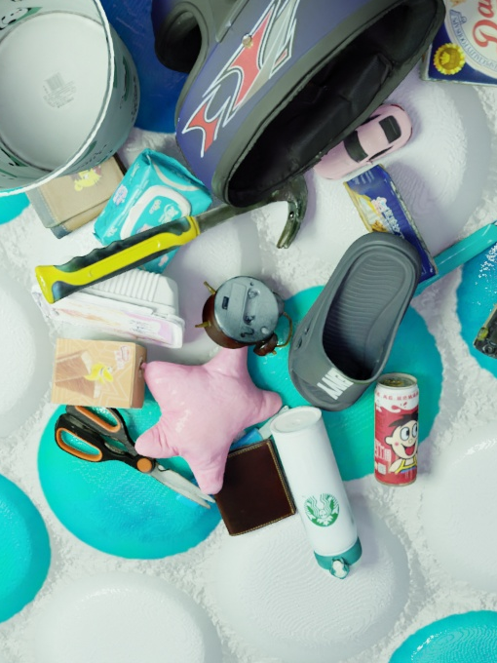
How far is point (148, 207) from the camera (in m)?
1.002
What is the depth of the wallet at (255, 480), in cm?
114.8
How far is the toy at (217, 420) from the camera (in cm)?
108.5
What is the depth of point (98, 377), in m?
1.034
